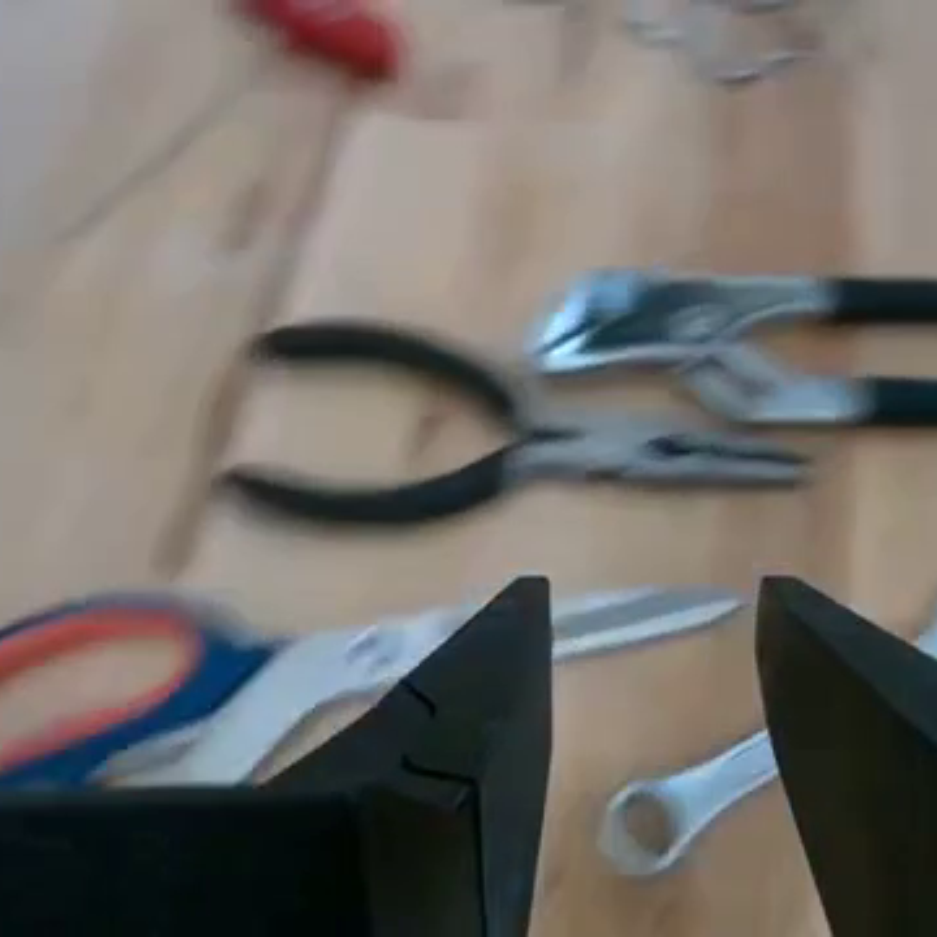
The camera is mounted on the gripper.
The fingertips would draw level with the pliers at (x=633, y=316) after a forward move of 14.7 centimetres.
